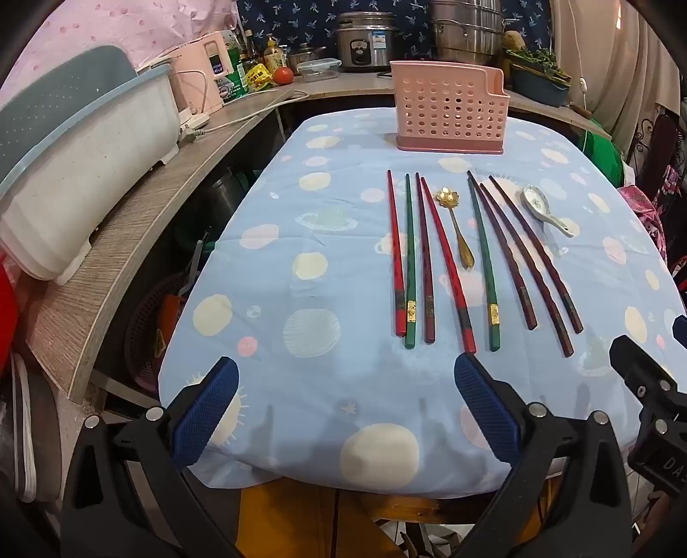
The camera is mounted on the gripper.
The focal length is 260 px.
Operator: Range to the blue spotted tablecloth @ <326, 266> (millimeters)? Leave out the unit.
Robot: 251
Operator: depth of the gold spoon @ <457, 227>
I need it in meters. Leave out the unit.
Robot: 0.260
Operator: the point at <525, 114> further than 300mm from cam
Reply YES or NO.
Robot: YES.
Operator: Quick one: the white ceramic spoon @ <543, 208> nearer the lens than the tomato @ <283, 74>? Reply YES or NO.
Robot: YES.
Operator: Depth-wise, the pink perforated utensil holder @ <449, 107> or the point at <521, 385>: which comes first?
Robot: point at <521, 385>
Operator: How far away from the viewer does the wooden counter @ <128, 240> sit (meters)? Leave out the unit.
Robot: 0.231
